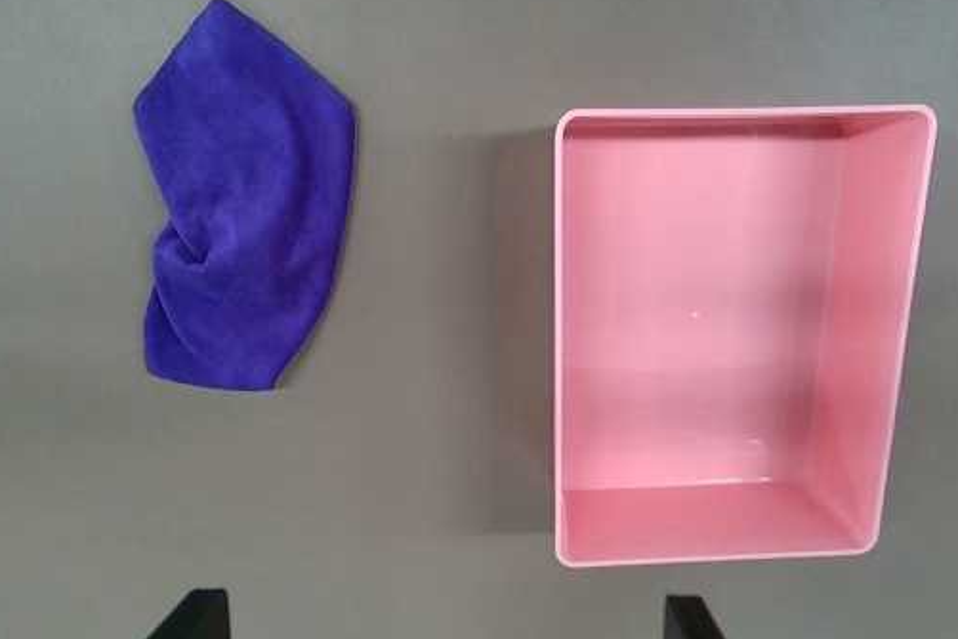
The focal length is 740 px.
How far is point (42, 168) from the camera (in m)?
0.541
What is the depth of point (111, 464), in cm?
60.9
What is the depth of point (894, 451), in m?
0.633
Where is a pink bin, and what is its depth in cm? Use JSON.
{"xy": [737, 243], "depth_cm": 57.5}
